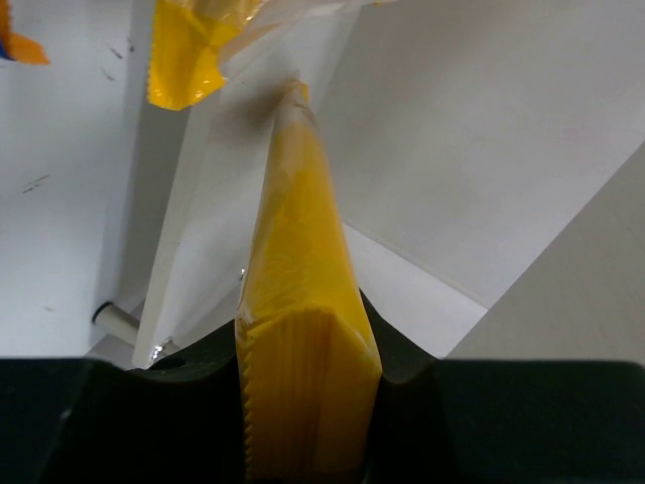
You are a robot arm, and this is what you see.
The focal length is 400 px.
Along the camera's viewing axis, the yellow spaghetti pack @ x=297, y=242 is 9.5 cm out.
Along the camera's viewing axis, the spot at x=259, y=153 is 32.7 cm out.
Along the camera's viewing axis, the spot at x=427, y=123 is 52.6 cm out.
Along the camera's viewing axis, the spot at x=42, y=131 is 21.1 cm out.
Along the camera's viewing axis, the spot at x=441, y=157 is 54.4 cm out.
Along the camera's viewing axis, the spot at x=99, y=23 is 20.6 cm out.
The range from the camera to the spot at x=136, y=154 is 29.4 cm.
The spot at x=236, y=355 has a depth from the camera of 7.9 cm.
